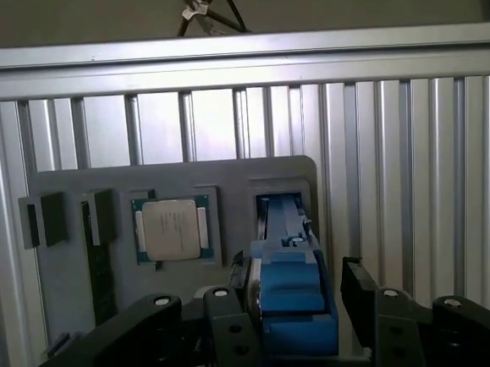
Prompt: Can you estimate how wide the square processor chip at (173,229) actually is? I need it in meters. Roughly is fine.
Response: 0.05 meters

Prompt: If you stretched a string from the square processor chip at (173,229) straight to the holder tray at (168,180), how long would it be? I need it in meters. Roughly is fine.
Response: 0.04 meters

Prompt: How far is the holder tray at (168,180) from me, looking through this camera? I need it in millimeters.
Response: 238 millimeters

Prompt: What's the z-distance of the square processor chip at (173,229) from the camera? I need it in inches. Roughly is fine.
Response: 9 inches

